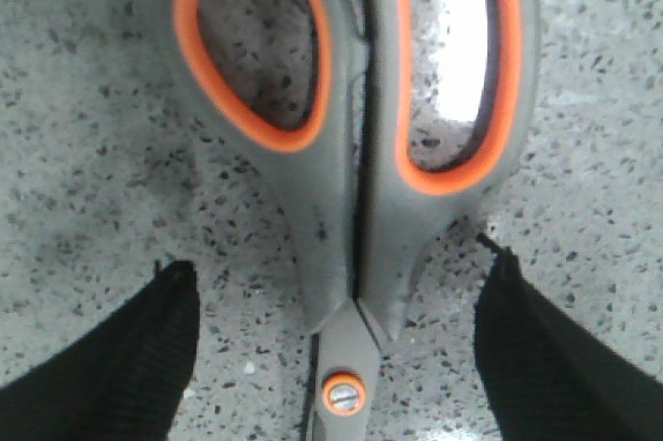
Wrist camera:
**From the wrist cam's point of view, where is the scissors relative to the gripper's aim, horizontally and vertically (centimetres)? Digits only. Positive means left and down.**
(-0.5, -0.7)

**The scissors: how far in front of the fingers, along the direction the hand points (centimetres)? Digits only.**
1.6

